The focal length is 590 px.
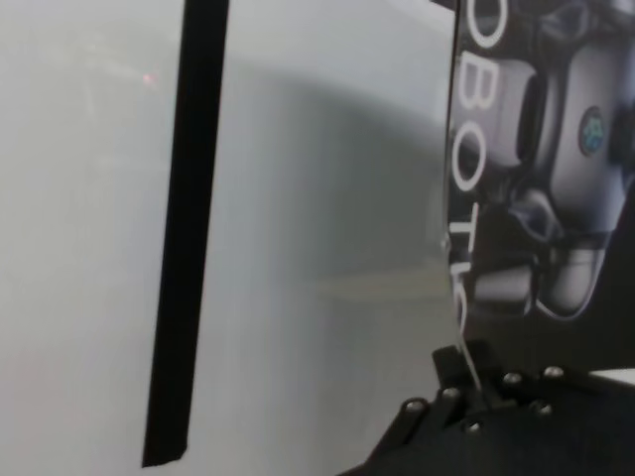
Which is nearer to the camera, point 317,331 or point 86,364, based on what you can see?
point 86,364

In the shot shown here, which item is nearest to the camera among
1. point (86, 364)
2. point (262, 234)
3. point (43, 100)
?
point (43, 100)

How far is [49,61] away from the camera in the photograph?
0.17 metres

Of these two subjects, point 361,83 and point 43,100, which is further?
point 361,83

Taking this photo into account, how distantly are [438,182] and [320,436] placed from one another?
0.13 meters

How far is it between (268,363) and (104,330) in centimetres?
6.8

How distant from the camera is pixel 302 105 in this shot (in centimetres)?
22.5

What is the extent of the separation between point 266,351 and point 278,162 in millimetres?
74

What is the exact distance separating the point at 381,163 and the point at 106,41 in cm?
12.2

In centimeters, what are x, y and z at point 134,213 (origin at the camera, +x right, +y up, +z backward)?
(-6.1, 1.1, -19.2)

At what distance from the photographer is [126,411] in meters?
0.20

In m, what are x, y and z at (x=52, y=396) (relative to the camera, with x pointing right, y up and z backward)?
(-0.085, -0.046, -0.187)

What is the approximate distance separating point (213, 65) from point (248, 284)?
0.08m

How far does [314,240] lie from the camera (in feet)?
0.79

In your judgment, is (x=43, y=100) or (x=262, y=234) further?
(x=262, y=234)

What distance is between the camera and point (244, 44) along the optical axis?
0.20 meters

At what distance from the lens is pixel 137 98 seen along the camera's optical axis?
7.29 inches

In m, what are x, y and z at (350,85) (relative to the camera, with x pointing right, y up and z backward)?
(0.010, 0.065, -0.237)

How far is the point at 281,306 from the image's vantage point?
23.7cm

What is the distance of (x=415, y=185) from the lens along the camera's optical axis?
0.893 ft

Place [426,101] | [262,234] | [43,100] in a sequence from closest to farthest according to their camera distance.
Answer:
[43,100]
[262,234]
[426,101]

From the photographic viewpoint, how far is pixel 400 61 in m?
0.25

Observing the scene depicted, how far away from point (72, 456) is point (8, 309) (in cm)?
5.4
